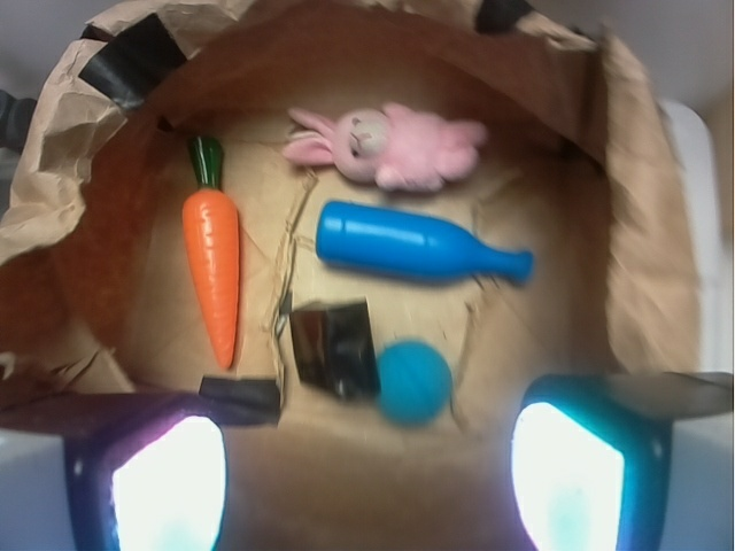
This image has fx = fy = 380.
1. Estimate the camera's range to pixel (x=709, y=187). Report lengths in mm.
187 mm.
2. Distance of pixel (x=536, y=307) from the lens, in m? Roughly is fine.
0.20 m.
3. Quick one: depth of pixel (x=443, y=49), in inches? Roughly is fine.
7 in.
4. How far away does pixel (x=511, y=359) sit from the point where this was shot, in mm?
202 mm.
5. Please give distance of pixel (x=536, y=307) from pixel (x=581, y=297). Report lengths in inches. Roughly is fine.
1 in.
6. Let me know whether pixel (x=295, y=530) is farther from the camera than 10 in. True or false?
False.
